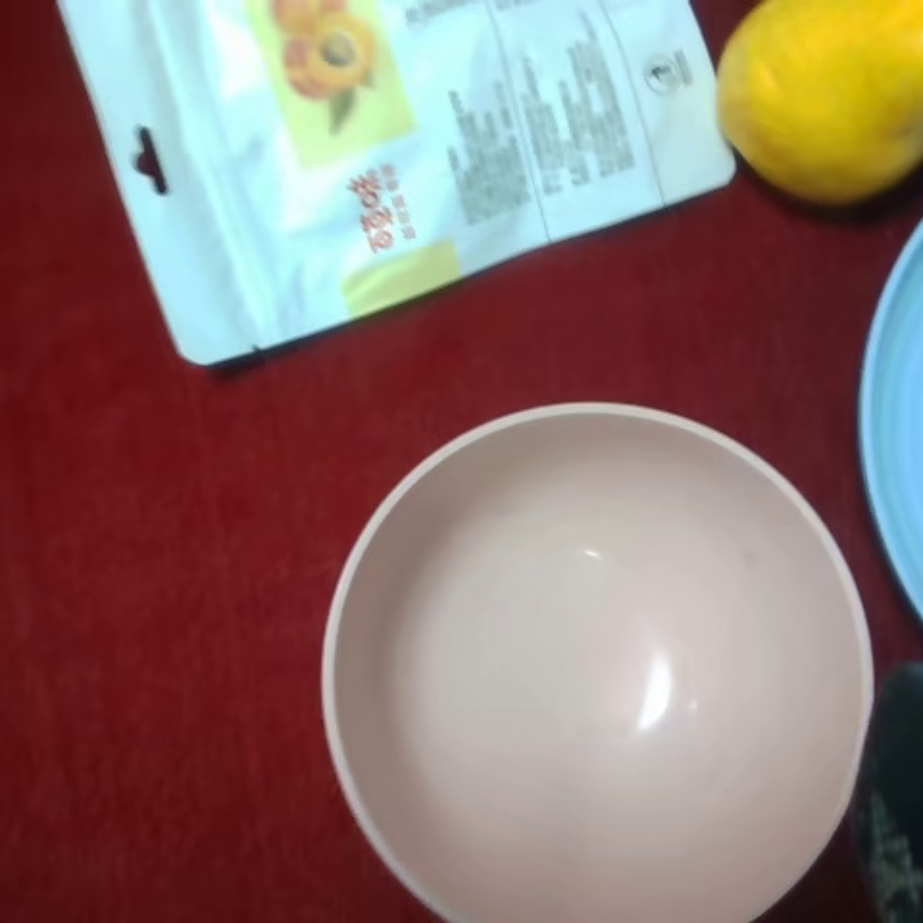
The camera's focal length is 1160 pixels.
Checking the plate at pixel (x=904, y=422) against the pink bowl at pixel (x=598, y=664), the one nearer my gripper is the pink bowl.
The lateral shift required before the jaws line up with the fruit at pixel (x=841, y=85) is 14.6 cm right.
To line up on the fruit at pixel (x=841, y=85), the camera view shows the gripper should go up.
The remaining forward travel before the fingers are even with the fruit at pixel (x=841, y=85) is 26.2 cm.
